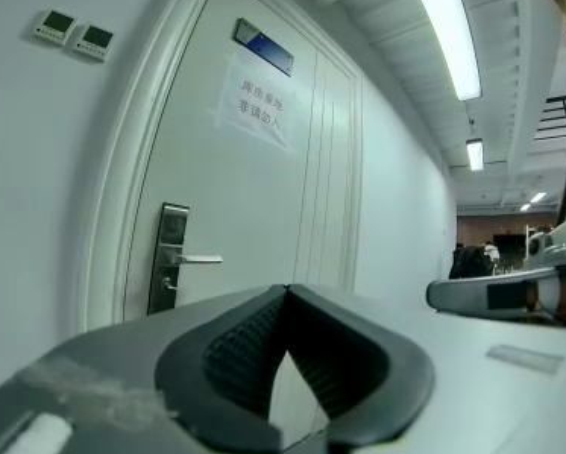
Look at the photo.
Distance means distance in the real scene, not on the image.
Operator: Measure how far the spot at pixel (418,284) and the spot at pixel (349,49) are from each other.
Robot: 208.5 centimetres.
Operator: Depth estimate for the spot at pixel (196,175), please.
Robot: 60.0 centimetres.
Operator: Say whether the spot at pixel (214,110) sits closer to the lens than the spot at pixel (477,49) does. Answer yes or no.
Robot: Yes.
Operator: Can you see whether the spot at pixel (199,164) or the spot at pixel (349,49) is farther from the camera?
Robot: The spot at pixel (349,49).
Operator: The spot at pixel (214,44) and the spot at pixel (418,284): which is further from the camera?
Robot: The spot at pixel (418,284).
